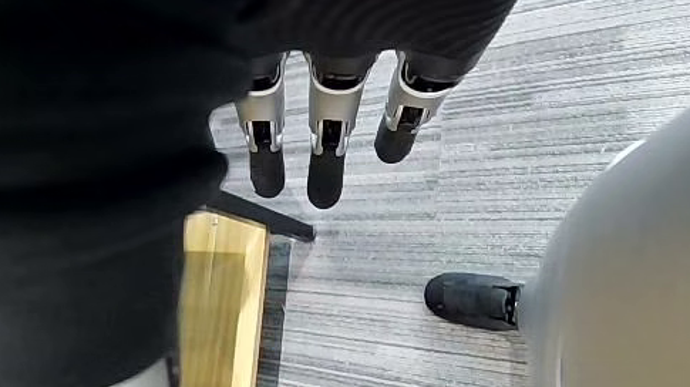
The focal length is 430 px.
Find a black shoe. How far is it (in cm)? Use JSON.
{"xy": [481, 302], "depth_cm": 50.4}
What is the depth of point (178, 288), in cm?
6.2
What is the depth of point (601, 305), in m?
0.144
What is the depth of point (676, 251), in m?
0.123
